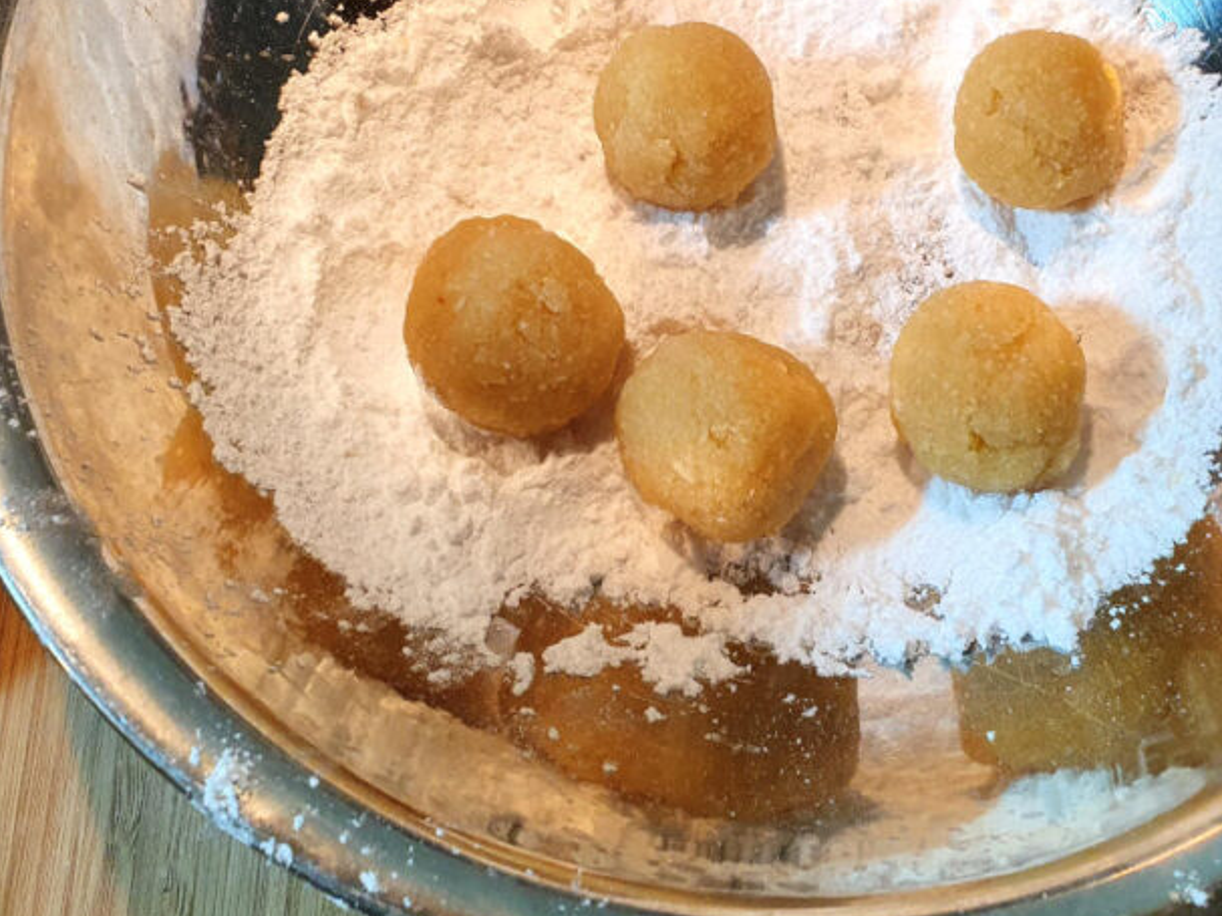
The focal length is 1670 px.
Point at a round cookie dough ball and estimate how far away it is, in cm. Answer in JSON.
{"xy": [512, 327], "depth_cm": 21.6}
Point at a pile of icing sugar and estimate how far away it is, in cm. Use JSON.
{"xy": [778, 262], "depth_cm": 24.3}
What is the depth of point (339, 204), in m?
0.23
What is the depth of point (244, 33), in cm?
23.6
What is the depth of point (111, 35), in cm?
22.0
